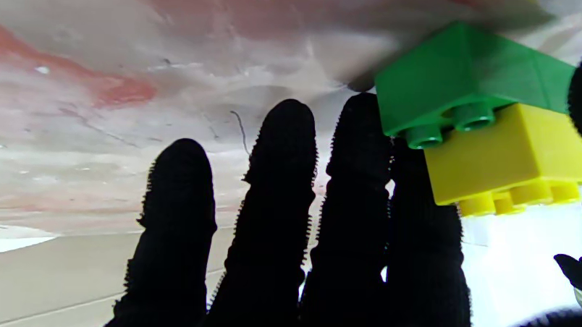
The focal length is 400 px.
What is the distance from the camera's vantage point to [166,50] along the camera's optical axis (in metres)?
0.098

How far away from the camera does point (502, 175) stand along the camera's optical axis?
0.288 feet

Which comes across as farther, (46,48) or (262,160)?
(262,160)

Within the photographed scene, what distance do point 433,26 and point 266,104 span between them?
62 mm

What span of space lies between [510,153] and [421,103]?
2.4 cm

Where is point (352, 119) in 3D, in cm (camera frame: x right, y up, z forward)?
(1.8, 1.3, 11.3)

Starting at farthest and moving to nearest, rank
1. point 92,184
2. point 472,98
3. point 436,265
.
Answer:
point 92,184 → point 436,265 → point 472,98

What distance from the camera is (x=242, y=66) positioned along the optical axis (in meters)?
0.108

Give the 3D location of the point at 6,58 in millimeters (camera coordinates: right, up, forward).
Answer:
(-67, 25, 99)

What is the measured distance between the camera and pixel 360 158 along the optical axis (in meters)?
0.112

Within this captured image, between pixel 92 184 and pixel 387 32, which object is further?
pixel 92 184

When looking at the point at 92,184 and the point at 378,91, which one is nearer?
the point at 378,91

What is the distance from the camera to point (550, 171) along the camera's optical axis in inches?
3.28

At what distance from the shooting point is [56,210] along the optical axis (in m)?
0.289

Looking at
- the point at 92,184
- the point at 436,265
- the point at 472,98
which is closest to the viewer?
the point at 472,98

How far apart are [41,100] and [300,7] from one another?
3.34 inches

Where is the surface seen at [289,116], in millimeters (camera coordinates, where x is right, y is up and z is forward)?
(0, 14, 116)

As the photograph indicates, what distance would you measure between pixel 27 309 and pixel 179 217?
356mm

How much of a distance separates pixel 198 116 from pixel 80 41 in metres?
0.052

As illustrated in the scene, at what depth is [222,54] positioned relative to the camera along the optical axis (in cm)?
10.2

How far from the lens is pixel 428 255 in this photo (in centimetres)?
10.8

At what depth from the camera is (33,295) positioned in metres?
0.395

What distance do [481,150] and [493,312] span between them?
659mm
